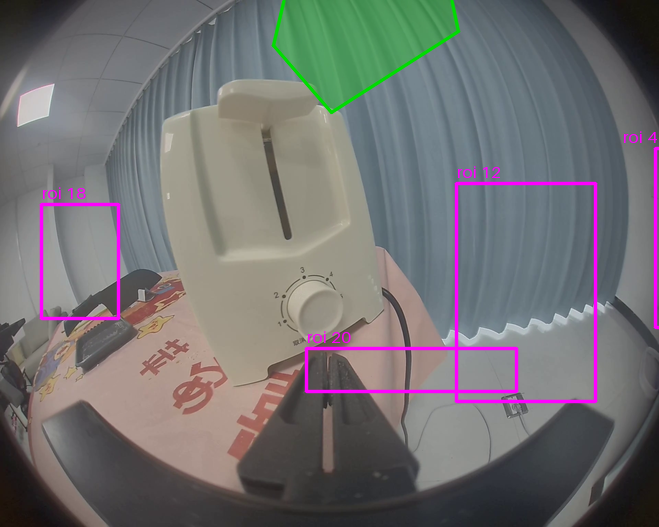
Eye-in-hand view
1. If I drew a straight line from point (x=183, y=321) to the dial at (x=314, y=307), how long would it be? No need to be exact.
21 centimetres
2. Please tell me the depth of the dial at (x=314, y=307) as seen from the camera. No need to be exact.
9 centimetres
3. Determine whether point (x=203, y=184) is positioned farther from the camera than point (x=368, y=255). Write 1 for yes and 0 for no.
0
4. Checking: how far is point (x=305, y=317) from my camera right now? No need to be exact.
9 centimetres
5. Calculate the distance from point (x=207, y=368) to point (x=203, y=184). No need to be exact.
13 centimetres
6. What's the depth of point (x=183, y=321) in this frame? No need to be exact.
19 centimetres
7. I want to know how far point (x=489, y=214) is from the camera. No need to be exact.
62 centimetres
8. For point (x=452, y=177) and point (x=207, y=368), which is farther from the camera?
point (x=452, y=177)
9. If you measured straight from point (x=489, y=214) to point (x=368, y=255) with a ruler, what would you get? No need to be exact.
89 centimetres
